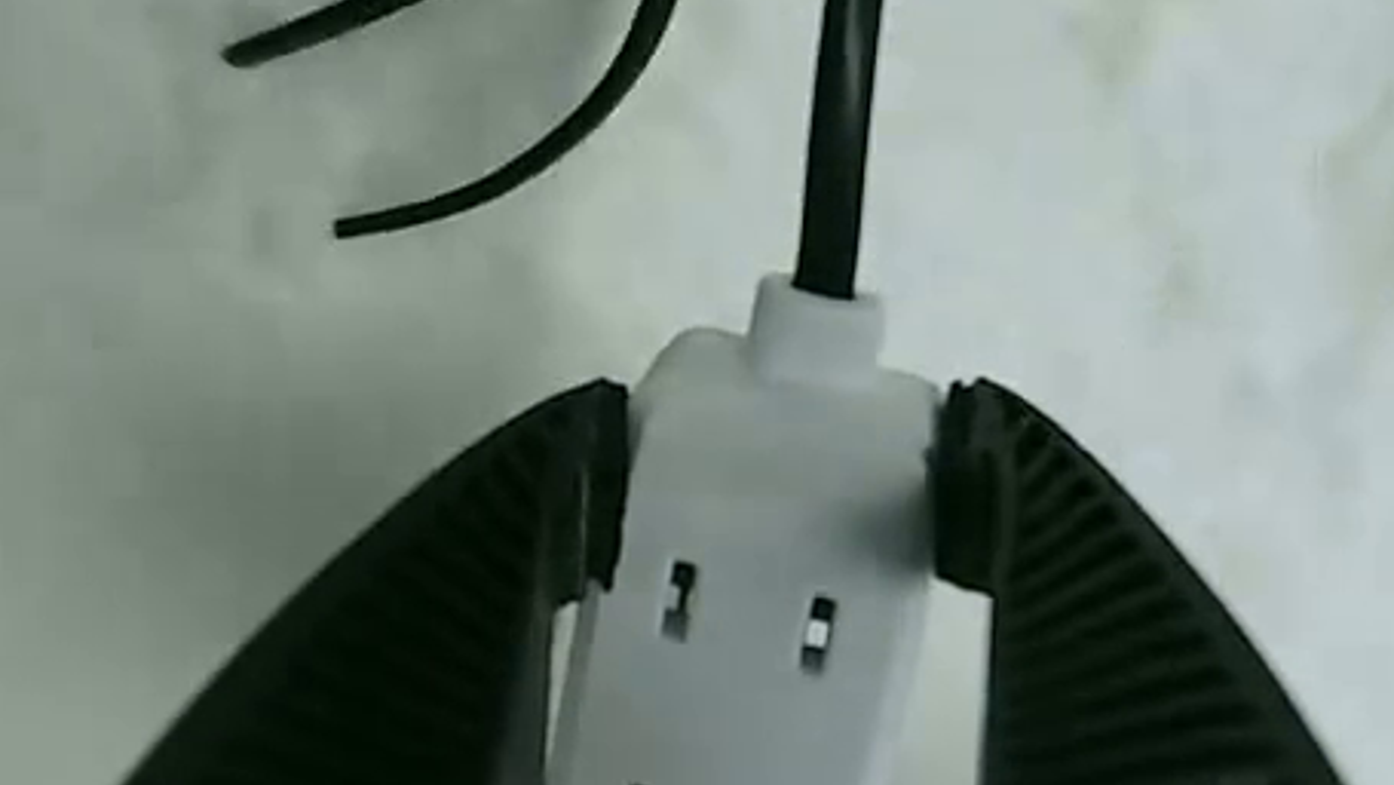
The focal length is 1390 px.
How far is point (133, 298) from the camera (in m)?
0.229
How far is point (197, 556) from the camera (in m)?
0.246
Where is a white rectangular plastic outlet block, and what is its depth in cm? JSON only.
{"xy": [739, 673], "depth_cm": 13.3}
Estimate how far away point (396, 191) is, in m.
0.217
